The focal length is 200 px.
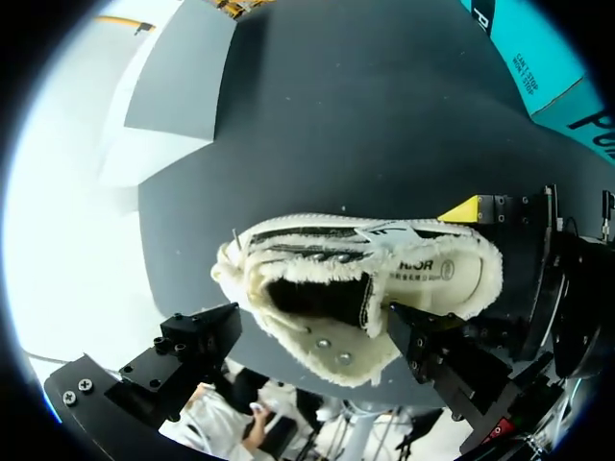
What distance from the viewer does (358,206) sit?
0.182 m

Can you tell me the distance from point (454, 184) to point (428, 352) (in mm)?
147

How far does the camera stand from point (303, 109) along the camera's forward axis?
188 mm

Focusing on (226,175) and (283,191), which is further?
(226,175)

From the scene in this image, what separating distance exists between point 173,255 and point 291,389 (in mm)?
1546

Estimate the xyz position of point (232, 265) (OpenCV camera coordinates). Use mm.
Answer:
(-70, 26, 166)

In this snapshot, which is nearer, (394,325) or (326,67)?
(394,325)

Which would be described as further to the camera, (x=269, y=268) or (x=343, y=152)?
(x=343, y=152)

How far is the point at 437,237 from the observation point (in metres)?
0.114

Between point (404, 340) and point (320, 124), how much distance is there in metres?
0.196

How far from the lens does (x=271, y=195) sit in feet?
0.714

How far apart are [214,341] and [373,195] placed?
164 millimetres

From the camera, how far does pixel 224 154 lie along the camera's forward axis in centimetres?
23.9

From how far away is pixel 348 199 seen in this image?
0.607 ft

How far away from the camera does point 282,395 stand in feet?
4.499

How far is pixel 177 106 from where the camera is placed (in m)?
0.173

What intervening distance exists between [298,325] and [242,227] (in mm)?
150

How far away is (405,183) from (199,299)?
36.2cm

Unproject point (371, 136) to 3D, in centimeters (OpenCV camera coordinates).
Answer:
(5.4, -9.2, 16.6)

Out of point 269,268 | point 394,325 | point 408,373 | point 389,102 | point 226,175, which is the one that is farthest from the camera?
point 226,175

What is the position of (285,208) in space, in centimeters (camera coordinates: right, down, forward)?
(-2.9, -2.9, 21.2)

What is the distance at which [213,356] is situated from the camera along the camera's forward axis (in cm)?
7.0

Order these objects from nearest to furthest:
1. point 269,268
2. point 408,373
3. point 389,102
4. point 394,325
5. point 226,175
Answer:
point 394,325 < point 269,268 < point 389,102 < point 408,373 < point 226,175
